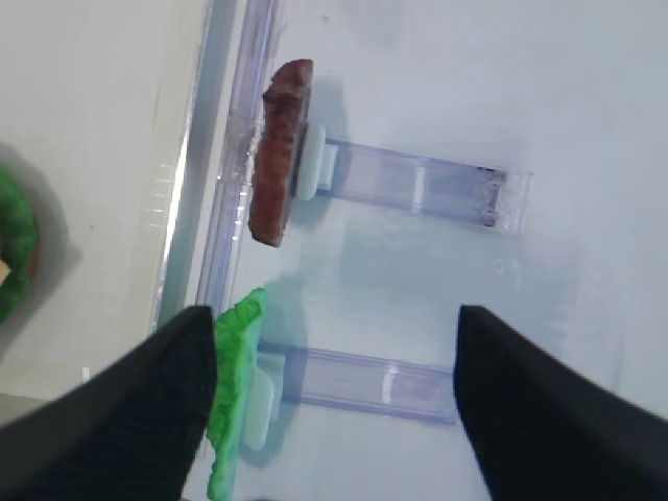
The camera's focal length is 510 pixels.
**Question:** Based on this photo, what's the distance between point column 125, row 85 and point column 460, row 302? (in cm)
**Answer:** 23.5 cm

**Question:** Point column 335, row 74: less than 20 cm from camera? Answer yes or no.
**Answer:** No

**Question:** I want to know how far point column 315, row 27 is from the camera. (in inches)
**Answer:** 11.6 in

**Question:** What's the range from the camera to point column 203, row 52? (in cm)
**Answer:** 28.5 cm

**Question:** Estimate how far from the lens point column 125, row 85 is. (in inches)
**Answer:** 11.5 in

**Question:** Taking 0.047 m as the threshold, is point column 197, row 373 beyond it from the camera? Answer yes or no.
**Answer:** Yes

